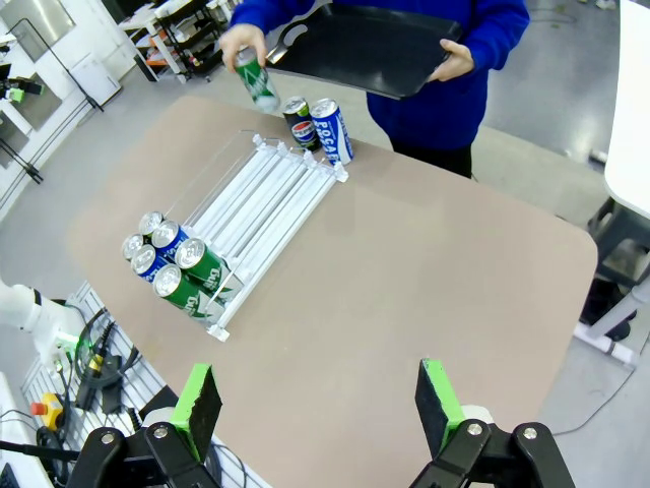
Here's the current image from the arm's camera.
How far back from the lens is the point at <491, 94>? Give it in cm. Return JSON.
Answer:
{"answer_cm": 190.3}
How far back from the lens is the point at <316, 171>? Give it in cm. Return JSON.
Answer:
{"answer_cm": 71.4}
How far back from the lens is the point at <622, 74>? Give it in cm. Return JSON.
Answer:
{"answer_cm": 65.6}
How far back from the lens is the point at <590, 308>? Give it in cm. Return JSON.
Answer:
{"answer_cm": 122.3}
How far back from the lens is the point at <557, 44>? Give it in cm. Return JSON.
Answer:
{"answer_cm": 200.9}
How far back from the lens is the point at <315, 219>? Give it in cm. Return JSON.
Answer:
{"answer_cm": 66.4}
